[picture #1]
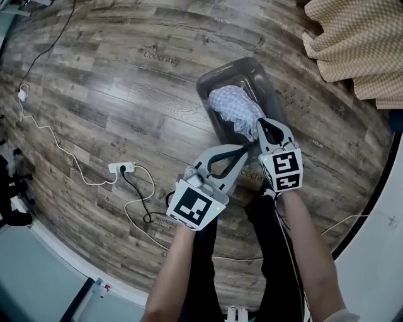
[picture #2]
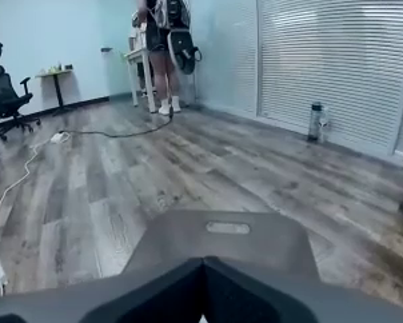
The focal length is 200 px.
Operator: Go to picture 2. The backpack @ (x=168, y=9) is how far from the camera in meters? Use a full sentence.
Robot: Seen from the camera, the backpack @ (x=168, y=9) lies at a depth of 1.6 metres.
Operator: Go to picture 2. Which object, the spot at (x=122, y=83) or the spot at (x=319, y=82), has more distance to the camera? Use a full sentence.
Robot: Of the spot at (x=122, y=83) and the spot at (x=319, y=82), the more distant from the viewpoint is the spot at (x=122, y=83).
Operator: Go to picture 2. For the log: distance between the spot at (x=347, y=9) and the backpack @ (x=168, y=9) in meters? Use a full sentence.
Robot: Measured point to point, the spot at (x=347, y=9) and the backpack @ (x=168, y=9) are 1.5 metres apart.
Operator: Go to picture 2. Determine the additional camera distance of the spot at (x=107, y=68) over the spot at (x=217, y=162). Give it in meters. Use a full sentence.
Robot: From the viewpoint, the spot at (x=107, y=68) is farther than the spot at (x=217, y=162) by approximately 2.5 metres.
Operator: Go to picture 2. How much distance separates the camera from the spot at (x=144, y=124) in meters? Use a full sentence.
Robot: The spot at (x=144, y=124) lies at roughly 1.9 metres from the camera.
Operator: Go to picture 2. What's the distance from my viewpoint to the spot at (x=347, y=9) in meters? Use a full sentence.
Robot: The distance between the camera and the spot at (x=347, y=9) comes out to 0.8 metres.
